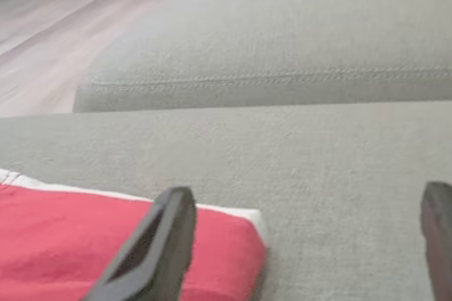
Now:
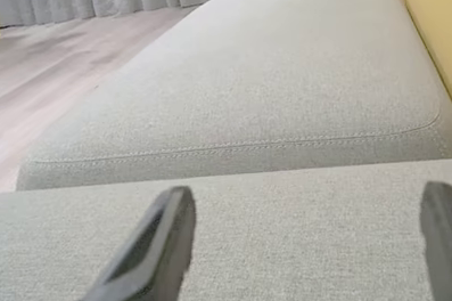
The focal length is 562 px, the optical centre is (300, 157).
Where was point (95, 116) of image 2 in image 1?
[153, 38]
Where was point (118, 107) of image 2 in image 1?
[178, 29]
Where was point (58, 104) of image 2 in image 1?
[115, 29]
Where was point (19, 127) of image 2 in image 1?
[77, 51]
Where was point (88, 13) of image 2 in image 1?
out of view
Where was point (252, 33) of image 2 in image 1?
out of view
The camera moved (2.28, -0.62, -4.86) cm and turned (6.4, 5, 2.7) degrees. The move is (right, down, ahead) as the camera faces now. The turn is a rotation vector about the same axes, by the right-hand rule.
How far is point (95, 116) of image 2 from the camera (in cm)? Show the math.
Match in image 1: (153, 38)
Lens distortion: small
Without the rotation = (153, 38) rotated by (-6.4, -5, -2.7) degrees = (98, 108)
Disparity in y = 108 - 116 = -8 px, too small to triangulate
Depth ≈ 73.2 cm
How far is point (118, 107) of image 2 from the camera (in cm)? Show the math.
Match in image 1: (178, 29)
Lens distortion: small
Without the rotation = (178, 29) rotated by (-6.4, -5, -2.7) degrees = (124, 99)
Disparity in y = 99 - 107 = -8 px, too small to triangulate
Depth ≈ 73.5 cm
